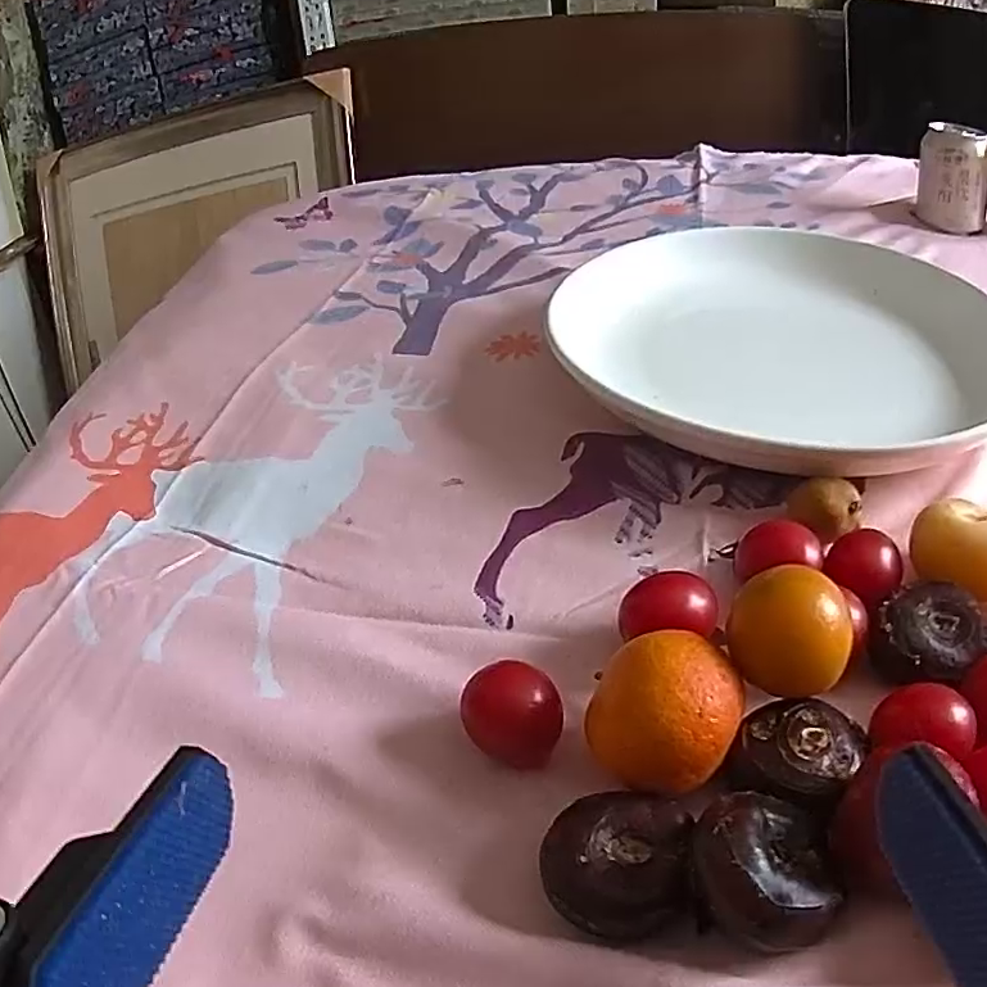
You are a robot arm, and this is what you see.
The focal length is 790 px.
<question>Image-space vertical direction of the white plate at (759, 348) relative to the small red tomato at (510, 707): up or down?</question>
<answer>up</answer>
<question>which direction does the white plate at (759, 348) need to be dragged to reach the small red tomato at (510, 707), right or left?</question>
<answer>left</answer>
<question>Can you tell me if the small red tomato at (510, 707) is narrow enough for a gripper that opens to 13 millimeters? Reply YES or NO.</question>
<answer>NO</answer>
